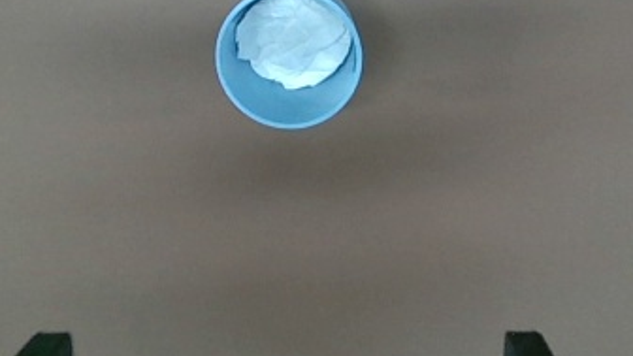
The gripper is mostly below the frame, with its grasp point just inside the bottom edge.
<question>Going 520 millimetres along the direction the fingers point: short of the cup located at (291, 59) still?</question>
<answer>nope</answer>
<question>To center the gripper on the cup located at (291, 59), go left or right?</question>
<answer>left</answer>
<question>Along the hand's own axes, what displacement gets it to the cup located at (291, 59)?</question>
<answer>left: 19 millimetres, then up: 45 millimetres, then forward: 287 millimetres</answer>
